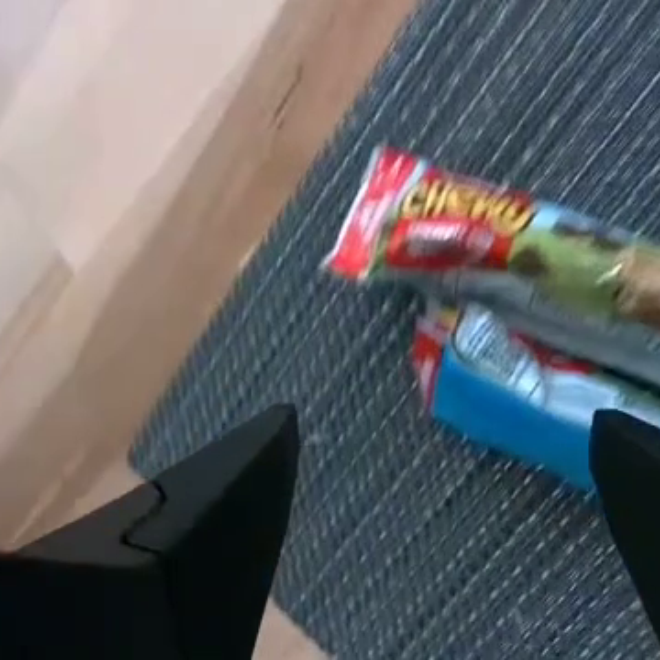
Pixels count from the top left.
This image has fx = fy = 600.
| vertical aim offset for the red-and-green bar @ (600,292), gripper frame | Up by 0.7 inches |
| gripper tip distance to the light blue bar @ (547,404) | 1.6 inches |
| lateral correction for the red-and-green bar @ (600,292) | Right |
